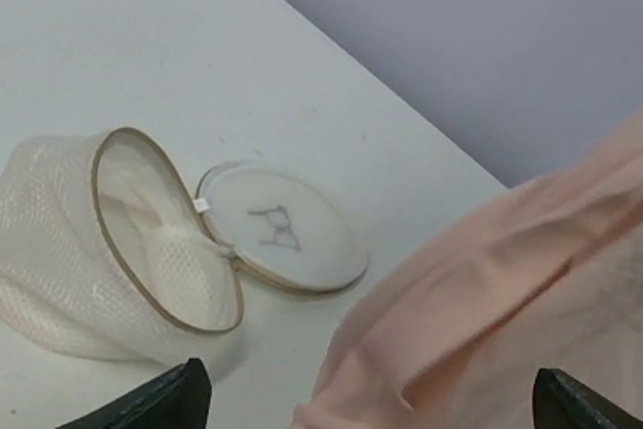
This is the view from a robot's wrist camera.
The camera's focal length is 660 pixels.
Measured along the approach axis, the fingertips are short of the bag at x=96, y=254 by 0.175 m.
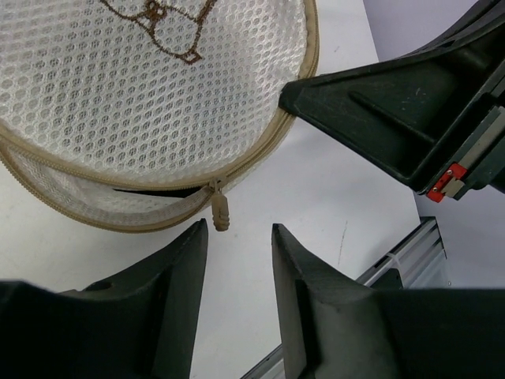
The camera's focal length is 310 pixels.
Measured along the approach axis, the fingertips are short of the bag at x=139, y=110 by 0.019 m.
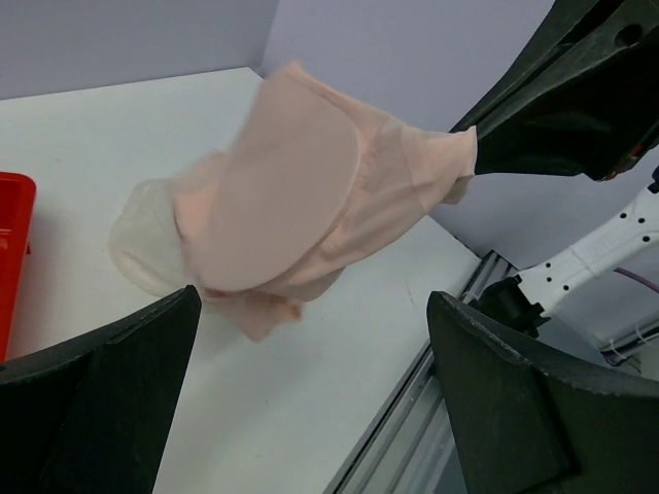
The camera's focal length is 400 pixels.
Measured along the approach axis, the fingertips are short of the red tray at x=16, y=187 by 0.239 m.
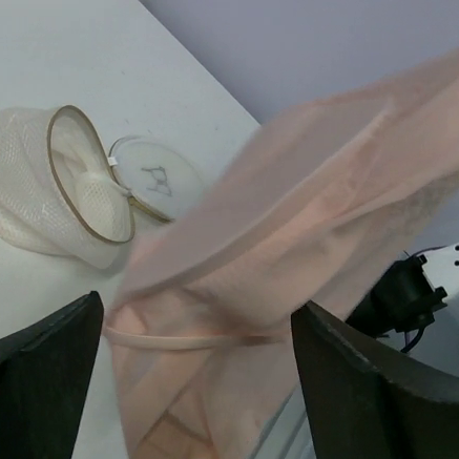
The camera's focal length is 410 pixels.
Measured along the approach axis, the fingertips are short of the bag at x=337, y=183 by 0.026 m.
